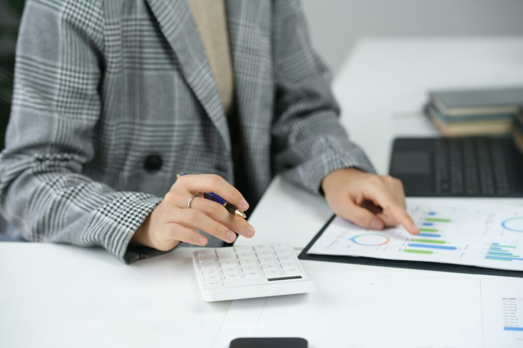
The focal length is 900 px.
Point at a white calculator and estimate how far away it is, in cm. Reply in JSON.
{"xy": [248, 272], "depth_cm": 109.0}
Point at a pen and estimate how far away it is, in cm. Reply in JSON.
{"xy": [220, 201], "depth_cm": 112.0}
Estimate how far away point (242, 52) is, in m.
1.500
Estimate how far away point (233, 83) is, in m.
1.518
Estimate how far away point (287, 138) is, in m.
1.565
